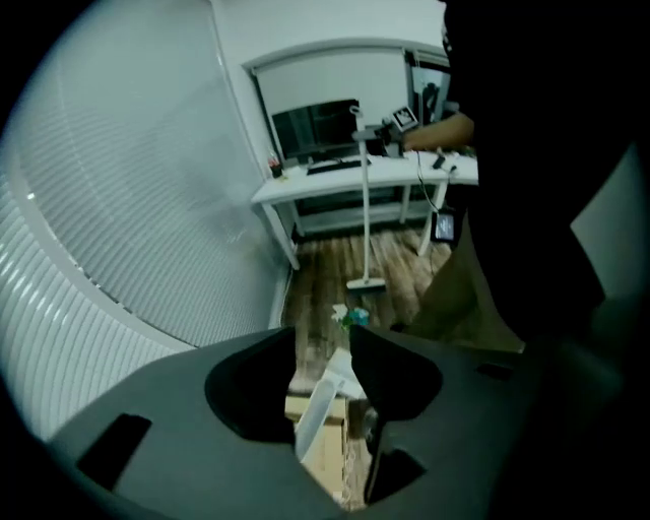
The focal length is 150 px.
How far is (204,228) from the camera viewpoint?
53.0 centimetres

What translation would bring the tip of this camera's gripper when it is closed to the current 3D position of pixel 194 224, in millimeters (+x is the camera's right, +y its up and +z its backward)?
(-496, 178, -367)

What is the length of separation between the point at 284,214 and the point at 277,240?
27.6 cm

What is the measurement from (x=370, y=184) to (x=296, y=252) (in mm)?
964

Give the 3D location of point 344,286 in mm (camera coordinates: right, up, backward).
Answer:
(169, -224, -1138)

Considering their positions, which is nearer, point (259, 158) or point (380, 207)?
point (259, 158)

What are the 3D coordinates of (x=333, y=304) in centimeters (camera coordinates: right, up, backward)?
(7.9, -33.3, -105.6)

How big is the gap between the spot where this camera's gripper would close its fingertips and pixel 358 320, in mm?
912

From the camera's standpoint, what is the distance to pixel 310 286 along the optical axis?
119.2 cm

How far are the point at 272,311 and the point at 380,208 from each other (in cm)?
150.0

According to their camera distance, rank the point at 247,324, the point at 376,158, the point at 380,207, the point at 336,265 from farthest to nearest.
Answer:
the point at 380,207, the point at 336,265, the point at 376,158, the point at 247,324

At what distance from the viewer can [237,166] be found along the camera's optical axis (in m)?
0.758

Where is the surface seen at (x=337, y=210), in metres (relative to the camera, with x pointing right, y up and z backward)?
(0.183, 0.565, -1.792)

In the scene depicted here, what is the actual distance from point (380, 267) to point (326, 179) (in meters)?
0.792

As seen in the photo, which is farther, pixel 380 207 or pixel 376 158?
pixel 380 207

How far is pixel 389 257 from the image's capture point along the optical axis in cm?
124.7

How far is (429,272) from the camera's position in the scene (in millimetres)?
1067

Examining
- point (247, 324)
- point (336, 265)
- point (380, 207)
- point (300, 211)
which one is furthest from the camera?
point (300, 211)

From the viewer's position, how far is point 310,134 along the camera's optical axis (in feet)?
3.018

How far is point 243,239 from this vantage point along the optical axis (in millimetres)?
804

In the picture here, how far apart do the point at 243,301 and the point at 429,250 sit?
148.4 centimetres

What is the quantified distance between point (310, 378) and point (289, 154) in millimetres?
1533

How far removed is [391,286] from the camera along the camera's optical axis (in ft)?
3.480

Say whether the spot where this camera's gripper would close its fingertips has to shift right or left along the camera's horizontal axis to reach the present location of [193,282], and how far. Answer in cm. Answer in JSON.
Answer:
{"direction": "left", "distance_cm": 47.2}

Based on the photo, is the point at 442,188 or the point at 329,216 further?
the point at 329,216

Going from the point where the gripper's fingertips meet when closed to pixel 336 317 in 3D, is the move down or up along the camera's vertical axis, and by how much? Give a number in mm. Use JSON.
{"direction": "down", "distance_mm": 350}

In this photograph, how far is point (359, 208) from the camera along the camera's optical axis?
1.722m
